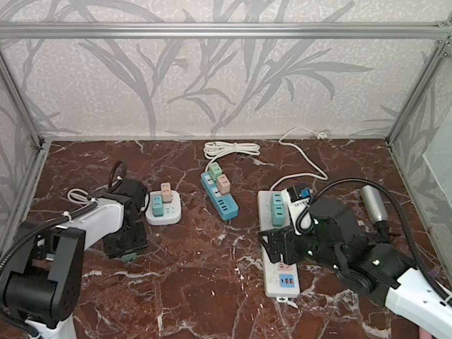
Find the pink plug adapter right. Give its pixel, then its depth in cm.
(223, 183), 103.8 cm
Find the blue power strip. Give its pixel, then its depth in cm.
(224, 205), 104.8 cm
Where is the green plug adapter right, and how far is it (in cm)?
(215, 171), 107.0 cm
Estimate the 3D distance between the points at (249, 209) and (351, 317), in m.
0.375
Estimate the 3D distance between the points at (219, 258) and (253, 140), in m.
0.458
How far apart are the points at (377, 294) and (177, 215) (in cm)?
58.6
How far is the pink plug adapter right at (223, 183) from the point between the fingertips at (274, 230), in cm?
26.9
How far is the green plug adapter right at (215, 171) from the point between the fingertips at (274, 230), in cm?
31.7
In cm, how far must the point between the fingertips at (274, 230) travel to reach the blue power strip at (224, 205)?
26.2
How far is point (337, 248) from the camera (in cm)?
58.8
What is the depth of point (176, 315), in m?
0.881
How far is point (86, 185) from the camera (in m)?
1.136
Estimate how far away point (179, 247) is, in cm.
99.5
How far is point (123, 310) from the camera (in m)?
0.888
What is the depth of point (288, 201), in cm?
71.7
